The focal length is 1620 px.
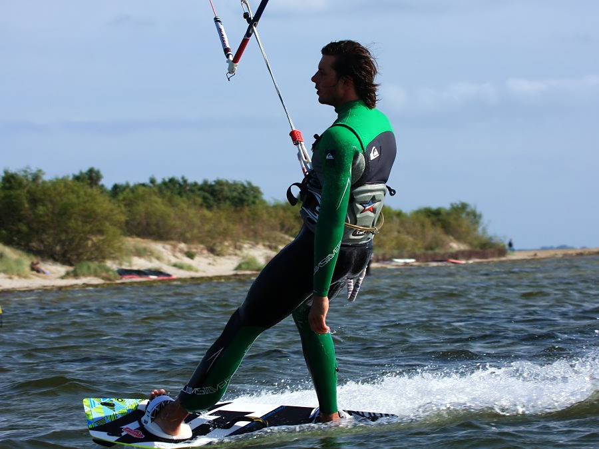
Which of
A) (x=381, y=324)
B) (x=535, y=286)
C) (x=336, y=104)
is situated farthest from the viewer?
(x=535, y=286)

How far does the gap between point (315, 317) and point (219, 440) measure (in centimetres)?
131

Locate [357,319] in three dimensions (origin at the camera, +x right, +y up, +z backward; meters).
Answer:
(0.81, -1.32, -22.52)

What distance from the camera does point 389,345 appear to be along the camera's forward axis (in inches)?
660

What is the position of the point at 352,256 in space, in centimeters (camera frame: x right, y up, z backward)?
(28, -17, -860)

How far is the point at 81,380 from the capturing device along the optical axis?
13281mm

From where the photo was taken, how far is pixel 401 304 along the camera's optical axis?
28.5 metres

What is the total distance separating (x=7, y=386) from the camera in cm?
1290

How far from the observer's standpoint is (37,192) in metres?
67.6

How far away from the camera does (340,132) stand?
8039 millimetres

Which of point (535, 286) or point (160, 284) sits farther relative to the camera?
point (160, 284)

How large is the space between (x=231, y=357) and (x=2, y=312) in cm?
2195

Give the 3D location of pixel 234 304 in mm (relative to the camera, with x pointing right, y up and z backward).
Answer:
(-1238, -1517, -30875)

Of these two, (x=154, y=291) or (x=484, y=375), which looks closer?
(x=484, y=375)

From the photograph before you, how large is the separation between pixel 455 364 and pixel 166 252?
6095 centimetres

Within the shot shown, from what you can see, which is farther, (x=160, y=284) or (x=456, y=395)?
(x=160, y=284)

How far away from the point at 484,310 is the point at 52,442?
1566 cm

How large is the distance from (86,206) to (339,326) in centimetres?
4694

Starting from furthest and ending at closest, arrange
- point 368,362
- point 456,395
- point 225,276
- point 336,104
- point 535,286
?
point 225,276 → point 535,286 → point 368,362 → point 456,395 → point 336,104

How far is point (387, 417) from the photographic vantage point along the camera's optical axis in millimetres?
9828

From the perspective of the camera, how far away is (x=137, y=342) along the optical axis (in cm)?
1869

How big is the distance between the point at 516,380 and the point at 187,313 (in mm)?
15741

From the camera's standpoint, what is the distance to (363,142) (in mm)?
8172
